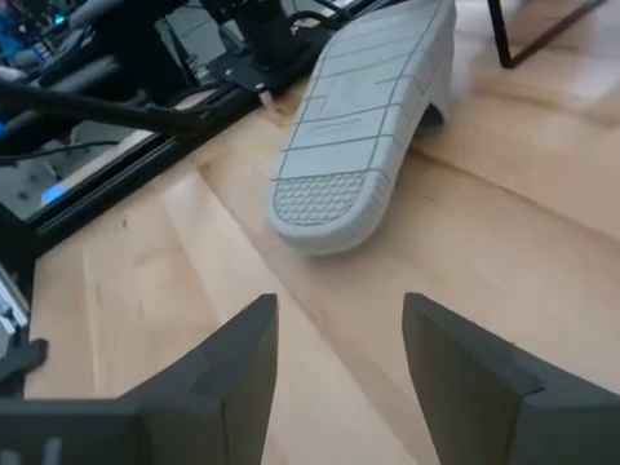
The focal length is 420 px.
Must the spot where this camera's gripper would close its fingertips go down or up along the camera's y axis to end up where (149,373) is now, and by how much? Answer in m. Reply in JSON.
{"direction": "down", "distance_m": 0.069}

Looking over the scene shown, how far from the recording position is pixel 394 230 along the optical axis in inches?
10.21

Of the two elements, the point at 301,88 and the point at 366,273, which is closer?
the point at 366,273

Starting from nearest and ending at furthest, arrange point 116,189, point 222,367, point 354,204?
point 222,367 → point 354,204 → point 116,189

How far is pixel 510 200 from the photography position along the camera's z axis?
0.238 meters

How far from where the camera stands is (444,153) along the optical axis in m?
0.291

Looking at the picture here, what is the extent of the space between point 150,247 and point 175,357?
13.6cm

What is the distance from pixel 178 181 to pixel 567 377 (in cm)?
41.8

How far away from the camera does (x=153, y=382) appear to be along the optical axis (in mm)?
61

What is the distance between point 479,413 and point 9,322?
0.414 m

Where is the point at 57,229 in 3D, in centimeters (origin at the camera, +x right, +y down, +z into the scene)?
(-27.1, -0.4, 44.5)

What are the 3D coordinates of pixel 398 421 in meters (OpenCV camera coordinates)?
(0.038, 0.081, 0.179)

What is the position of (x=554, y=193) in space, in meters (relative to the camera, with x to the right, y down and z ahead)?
(0.134, -0.022, 0.228)

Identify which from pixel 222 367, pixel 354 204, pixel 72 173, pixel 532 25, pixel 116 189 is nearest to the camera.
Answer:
pixel 222 367

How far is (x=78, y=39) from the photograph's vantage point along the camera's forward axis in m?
0.787

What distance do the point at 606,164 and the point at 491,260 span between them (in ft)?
0.284

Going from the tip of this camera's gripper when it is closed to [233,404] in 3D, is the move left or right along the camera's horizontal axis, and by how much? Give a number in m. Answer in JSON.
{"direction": "left", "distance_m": 0.021}

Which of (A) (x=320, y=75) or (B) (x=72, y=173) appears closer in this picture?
(A) (x=320, y=75)

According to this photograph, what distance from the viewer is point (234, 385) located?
61 millimetres

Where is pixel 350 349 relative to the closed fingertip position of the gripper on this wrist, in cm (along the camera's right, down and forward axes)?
(1.1, 4.1, 10.4)

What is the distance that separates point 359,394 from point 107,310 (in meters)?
0.225

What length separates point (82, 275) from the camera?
37.9 centimetres

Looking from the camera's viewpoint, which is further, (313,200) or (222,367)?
(313,200)

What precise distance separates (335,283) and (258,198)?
0.422 ft

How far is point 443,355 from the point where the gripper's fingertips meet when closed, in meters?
0.032

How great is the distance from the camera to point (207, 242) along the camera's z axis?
1.097ft

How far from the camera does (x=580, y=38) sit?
1.046 ft
